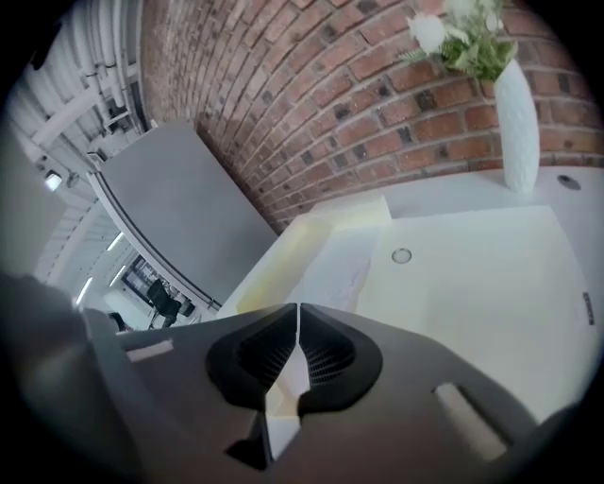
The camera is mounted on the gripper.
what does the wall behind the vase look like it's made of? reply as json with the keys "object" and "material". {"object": "wall", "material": "brick"}
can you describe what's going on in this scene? a gripper with black fingers is pointed at a white surface that has a shallow pale tray or basin on it, next to a brick wall. a white vase with pale flowers stands to the right, and a big grey panel is on the left. behind that you can see part of a room with bright lights and a dark chair.
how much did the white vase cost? can't tell from the photo
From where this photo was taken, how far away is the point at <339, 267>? 248 mm
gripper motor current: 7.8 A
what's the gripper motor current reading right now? the gripper motor current is 7.8 A.
